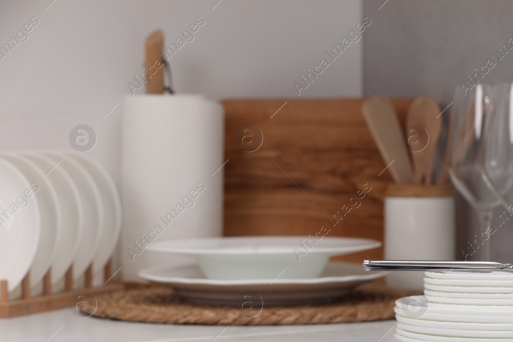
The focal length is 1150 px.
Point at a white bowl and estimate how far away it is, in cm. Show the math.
Position in the image: (264, 255)
Opposite edges: (149, 250), (380, 245)
Apparent size = sqrt((380 - 149)**2 + (250 - 245)**2) = 231 px
True size ~ 26.9 cm
Depth = focal length * true size / apparent size = 1150 * 26.9 / 231 = 133.9 cm
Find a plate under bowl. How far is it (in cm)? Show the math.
Position in the image: (262, 289)
Opposite edges: (142, 277), (381, 275)
Apparent size = sqrt((381 - 142)**2 + (277 - 275)**2) = 239 px
True size ~ 28.1 cm
Depth = focal length * true size / apparent size = 1150 * 28.1 / 239 = 135.2 cm
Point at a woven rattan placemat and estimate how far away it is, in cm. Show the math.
Position in the image: (196, 313)
Opposite edges: (81, 307), (416, 291)
Apparent size = sqrt((416 - 81)**2 + (307 - 291)**2) = 335 px
True size ~ 38.3 cm
Depth = focal length * true size / apparent size = 1150 * 38.3 / 335 = 131.5 cm
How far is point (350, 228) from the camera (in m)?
1.684
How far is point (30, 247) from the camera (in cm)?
135.4
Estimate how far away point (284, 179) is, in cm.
170.1
